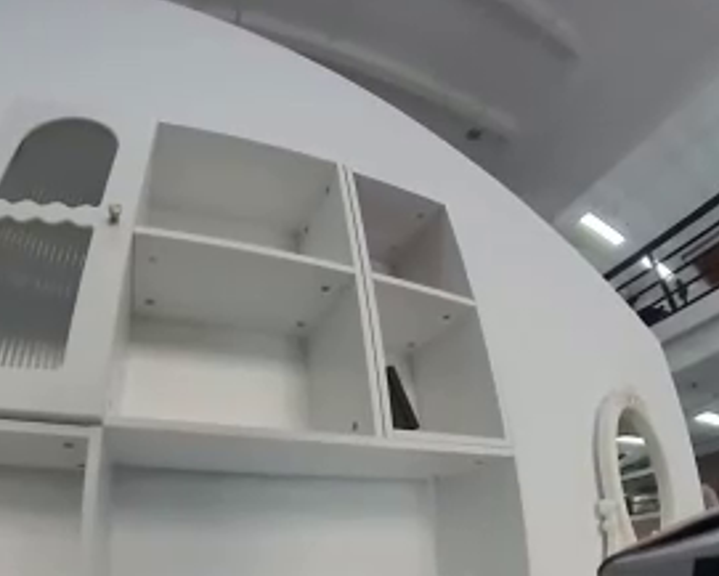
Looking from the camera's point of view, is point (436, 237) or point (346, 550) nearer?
point (346, 550)

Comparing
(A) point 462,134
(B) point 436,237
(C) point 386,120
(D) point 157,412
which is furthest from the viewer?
(A) point 462,134

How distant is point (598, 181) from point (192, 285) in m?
5.738

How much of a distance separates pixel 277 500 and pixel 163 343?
38.9 centimetres

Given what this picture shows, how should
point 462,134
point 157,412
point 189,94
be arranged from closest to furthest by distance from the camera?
point 157,412 < point 189,94 < point 462,134

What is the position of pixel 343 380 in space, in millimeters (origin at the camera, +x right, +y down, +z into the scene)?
(-26, 161, 701)

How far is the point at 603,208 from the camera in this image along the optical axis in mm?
5432

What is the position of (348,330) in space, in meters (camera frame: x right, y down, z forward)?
(-0.018, 0.074, 0.725)

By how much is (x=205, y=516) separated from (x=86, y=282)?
0.442 metres

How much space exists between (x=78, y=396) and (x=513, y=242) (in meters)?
1.700

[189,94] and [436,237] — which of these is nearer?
[436,237]

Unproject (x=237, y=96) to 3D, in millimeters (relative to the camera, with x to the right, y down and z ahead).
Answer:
(-403, -707, 1432)

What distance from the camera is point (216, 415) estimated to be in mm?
702

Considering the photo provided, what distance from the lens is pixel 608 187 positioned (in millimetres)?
5211

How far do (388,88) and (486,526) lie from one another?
527.5 centimetres

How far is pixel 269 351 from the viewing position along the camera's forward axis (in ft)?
2.761

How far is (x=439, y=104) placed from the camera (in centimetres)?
531.6

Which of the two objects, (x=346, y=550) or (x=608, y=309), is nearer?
(x=346, y=550)

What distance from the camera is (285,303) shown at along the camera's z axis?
0.792 meters

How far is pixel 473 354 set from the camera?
844 mm

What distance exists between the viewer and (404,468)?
2.352ft

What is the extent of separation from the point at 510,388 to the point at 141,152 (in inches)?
44.28

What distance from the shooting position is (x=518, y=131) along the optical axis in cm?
559.8
